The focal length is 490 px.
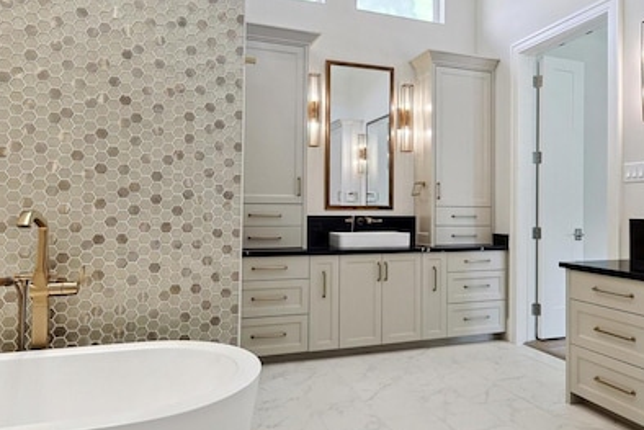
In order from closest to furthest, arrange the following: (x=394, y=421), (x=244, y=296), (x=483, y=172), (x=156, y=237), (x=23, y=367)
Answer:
1. (x=23, y=367)
2. (x=156, y=237)
3. (x=394, y=421)
4. (x=244, y=296)
5. (x=483, y=172)

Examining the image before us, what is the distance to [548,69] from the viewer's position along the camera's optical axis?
4.12 metres

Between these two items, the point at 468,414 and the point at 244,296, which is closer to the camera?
the point at 468,414

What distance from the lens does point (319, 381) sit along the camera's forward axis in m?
3.33

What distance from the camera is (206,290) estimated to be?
2026mm

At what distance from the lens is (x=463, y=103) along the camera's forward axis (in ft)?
14.2

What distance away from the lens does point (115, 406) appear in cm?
171

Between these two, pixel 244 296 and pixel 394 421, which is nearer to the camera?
pixel 394 421

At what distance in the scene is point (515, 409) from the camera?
8.86 feet

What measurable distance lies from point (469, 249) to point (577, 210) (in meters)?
1.10

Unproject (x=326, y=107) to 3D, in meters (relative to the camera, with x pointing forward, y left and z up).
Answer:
(4.35, -0.05, 0.95)

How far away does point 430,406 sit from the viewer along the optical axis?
281 cm

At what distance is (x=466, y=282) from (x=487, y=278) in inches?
8.3

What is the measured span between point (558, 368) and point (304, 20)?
11.4 ft

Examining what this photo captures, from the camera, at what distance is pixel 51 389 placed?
169 cm

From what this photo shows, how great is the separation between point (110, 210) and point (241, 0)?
3.19ft

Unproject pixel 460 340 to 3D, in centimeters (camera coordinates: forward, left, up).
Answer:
(419, -121, -109)

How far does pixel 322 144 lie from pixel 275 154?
53 cm

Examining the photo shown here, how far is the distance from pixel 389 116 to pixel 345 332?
2.00m

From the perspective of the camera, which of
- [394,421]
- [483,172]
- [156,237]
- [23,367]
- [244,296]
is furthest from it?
[483,172]

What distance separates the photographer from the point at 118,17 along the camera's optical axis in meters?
1.96

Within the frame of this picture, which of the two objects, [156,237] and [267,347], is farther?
[267,347]

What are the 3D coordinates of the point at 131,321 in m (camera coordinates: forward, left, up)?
(1.97, 0.71, -0.40)
